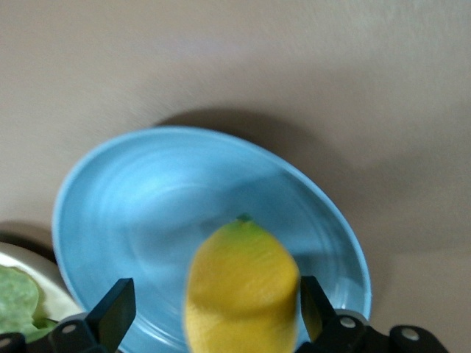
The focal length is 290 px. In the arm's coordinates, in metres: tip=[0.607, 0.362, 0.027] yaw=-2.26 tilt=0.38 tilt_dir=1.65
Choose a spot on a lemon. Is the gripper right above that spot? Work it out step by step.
Lemon: pixel (244, 276)
Going straight down, the gripper lands at: (218, 281)
Offset right in the picture ≈ 0.019 m
Offset up in the picture ≈ 0.019 m
Picture right, in the arm's axes = (cos(yaw), sin(yaw)) = (cos(-2.26), sin(-2.26)) = (-0.636, -0.772)
Picture up, in the arm's axes = (-sin(yaw), cos(yaw)) = (0.772, -0.636)
Move = offset right × picture right + offset up × picture up = 0.019 × (-0.636, -0.772) + 0.019 × (0.772, -0.636) = (0.003, -0.027) m
Goal = tip + move = (0.607, 0.362) + (0.003, -0.027) = (0.610, 0.335) m
Distance to move = √(0.003² + (-0.027)²) = 0.027 m
Lined up (within 0.02 m)? 0.027 ≥ 0.02, so no
